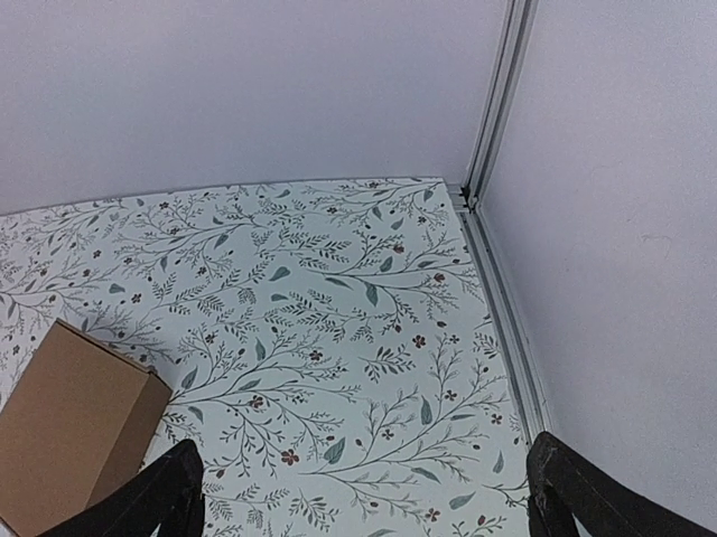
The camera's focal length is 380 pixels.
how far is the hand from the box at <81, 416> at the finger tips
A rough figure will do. 15 in
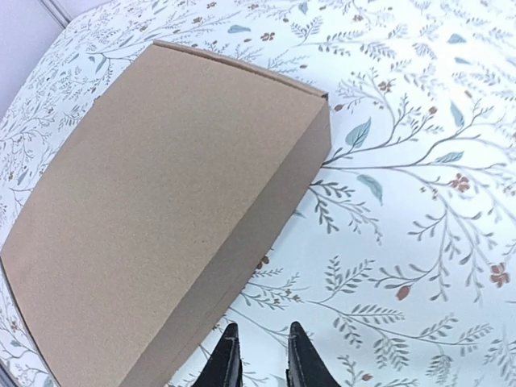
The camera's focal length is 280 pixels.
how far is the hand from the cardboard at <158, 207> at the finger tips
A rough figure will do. 4 in
